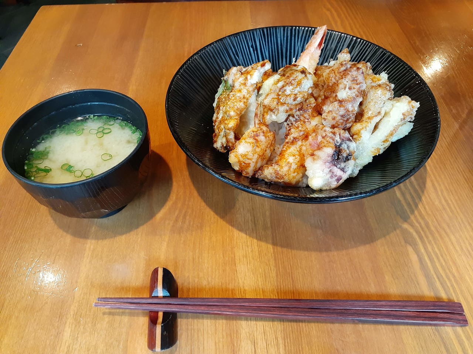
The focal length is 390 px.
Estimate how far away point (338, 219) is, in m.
0.30
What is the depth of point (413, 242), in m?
0.29
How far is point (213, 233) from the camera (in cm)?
29.2
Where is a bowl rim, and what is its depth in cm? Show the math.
Pixel: (289, 197)
Endpoints: (166, 115), (431, 151)
Size in the image = sqrt((431 - 166)^2 + (151 - 115)^2) = 267 px
Real size ≈ 17.2 cm
Depth = focal length * real size / size in the image = 390 * 17.2 / 267 = 25.1 cm
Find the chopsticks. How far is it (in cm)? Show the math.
Pixel: (303, 308)
Endpoints: (96, 303), (465, 317)
Size in the image = sqrt((465 - 96)^2 + (317 - 303)^2) = 369 px
Real size ≈ 23.2 cm
Depth = focal length * real size / size in the image = 390 * 23.2 / 369 = 24.5 cm
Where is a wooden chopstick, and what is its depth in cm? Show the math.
Pixel: (303, 312)
Endpoints: (96, 306), (465, 320)
Size in the image = sqrt((465 - 96)^2 + (320 - 306)^2) = 369 px
Real size ≈ 23.0 cm
Depth = focal length * real size / size in the image = 390 * 23.0 / 369 = 24.3 cm
